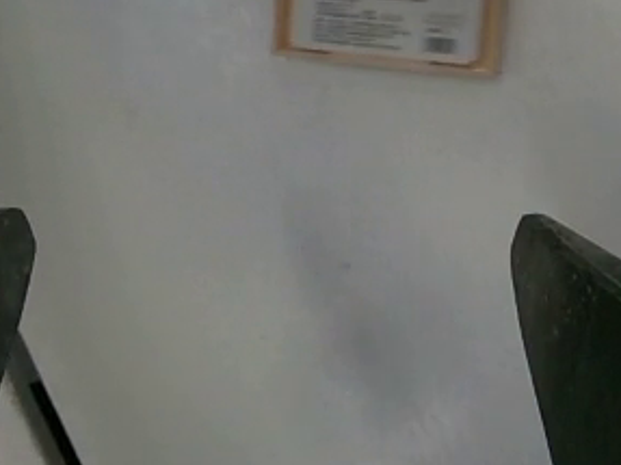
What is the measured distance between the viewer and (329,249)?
0.286 metres

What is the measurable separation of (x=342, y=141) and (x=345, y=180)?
1.3 centimetres

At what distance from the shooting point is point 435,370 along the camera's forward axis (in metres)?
0.284

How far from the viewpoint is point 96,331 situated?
1.067 feet

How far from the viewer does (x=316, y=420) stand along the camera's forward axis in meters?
0.303

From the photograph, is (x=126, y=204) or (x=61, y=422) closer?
(x=126, y=204)

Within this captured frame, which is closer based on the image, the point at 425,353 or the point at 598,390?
the point at 598,390

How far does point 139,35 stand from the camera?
0.949 feet

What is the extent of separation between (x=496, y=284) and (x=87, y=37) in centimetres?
16.4

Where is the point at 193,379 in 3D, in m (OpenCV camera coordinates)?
(-0.042, 0.052, 0.316)

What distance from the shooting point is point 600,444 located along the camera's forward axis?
11.1cm

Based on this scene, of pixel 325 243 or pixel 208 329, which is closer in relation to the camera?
pixel 325 243

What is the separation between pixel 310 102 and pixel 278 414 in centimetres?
11.1

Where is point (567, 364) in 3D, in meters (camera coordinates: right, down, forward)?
(0.036, 0.018, 0.123)

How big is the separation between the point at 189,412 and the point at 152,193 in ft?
0.268

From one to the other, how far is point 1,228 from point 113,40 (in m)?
0.170

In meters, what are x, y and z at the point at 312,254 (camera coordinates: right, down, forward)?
(0.001, 0.007, 0.288)

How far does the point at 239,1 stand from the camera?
0.274m

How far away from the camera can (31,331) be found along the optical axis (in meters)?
0.336

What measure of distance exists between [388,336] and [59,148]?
13.7cm

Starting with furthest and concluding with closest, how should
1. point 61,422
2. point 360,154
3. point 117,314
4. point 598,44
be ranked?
point 61,422
point 117,314
point 360,154
point 598,44

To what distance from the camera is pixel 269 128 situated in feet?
0.926

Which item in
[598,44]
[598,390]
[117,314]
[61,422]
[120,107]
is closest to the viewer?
[598,390]
